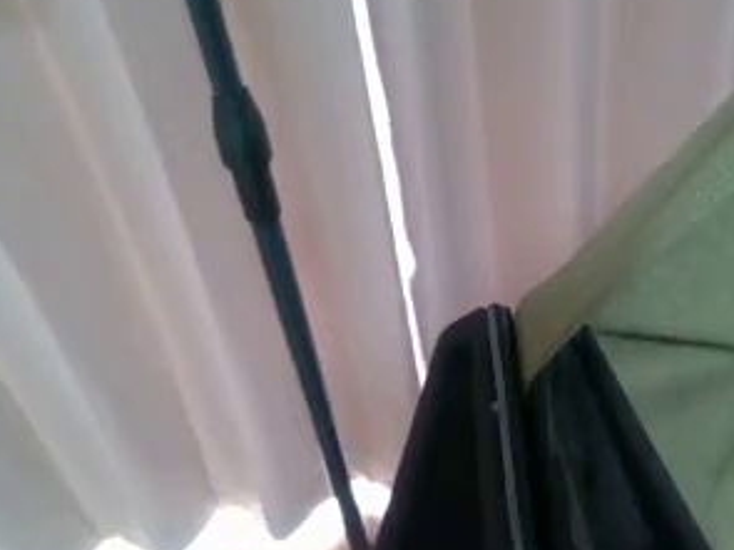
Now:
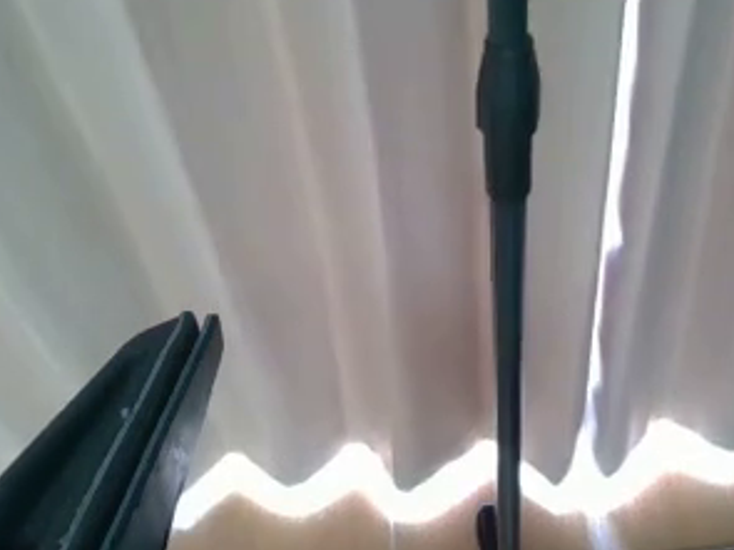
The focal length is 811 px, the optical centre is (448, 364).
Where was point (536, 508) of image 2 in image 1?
hidden
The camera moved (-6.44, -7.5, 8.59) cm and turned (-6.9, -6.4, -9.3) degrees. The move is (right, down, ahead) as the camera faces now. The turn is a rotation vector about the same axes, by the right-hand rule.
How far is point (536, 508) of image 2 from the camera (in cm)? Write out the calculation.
Match in image 1: hidden, so can't triangulate
Depth ~ 97.6 cm
